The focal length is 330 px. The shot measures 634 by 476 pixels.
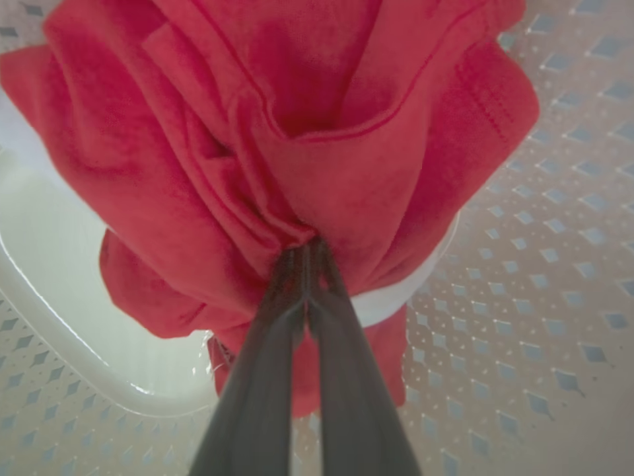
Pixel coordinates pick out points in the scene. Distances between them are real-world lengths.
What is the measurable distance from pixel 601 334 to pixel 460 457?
0.07 meters

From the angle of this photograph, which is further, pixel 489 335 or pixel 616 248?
pixel 489 335

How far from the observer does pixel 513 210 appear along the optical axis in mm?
167

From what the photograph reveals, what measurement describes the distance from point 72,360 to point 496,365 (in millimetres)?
220

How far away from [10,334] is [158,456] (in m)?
0.10

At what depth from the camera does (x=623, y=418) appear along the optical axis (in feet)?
0.33

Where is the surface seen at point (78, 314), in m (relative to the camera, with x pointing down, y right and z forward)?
(0.046, -0.144, 0.193)

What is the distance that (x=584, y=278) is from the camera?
131mm

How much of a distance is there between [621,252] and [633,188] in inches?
0.96

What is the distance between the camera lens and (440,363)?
157mm

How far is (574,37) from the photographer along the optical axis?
102mm

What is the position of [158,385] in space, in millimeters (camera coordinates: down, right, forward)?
(96, -103, 211)

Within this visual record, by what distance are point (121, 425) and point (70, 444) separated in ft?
0.09

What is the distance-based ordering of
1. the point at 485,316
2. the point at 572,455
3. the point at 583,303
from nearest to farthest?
the point at 572,455 → the point at 583,303 → the point at 485,316

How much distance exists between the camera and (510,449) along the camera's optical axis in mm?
115

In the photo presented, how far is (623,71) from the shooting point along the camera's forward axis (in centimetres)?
9.5

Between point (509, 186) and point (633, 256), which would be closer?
point (633, 256)

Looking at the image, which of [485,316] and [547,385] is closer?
[547,385]

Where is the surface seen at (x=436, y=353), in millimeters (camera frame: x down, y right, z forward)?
(57, 59, 162)

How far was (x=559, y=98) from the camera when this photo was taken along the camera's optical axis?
0.392 feet

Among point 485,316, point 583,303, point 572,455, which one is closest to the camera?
point 572,455

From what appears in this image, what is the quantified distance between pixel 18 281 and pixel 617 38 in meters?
0.28

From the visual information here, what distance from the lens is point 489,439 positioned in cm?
12.1
